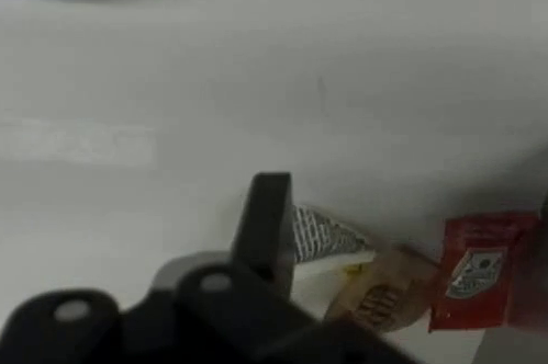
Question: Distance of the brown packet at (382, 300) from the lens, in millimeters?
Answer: 340 millimeters

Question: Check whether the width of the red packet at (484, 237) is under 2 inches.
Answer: yep

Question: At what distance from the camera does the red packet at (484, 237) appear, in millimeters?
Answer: 320 millimeters

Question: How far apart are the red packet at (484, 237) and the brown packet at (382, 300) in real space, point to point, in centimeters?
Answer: 5.4 centimeters

